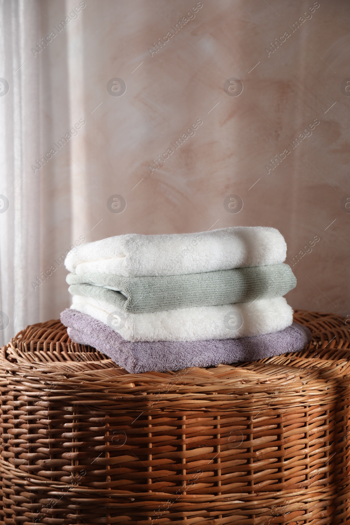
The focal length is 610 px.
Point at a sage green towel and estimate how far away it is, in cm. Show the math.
Position in the image: (184, 288)
Edges: (71, 293), (295, 283)
Apparent size = sqrt((295 - 71)^2 + (293 - 283)^2) = 224 px
Real size ≈ 33.4 cm
Depth = focal length * real size / apparent size = 610 * 33.4 / 224 = 91.0 cm
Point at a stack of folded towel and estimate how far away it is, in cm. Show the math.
Position in the image: (182, 298)
Edges: (73, 300), (294, 287)
Apparent size = sqrt((294 - 73)^2 + (300 - 287)^2) = 221 px
Real size ≈ 32.9 cm
Depth = focal length * real size / apparent size = 610 * 32.9 / 221 = 90.8 cm
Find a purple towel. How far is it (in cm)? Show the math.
Position in the image: (180, 350)
Edges: (73, 342), (302, 348)
Apparent size = sqrt((302 - 73)^2 + (348 - 342)^2) = 229 px
Real size ≈ 33.7 cm
Depth = focal length * real size / apparent size = 610 * 33.7 / 229 = 89.8 cm
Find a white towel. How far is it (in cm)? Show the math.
Position in the image: (192, 321)
Edges: (71, 306), (291, 321)
Apparent size = sqrt((291 - 71)^2 + (321 - 306)^2) = 221 px
Real size ≈ 33.0 cm
Depth = focal length * real size / apparent size = 610 * 33.0 / 221 = 91.1 cm
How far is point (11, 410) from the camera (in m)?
0.83
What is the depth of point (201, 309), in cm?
90.4
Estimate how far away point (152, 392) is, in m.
0.76
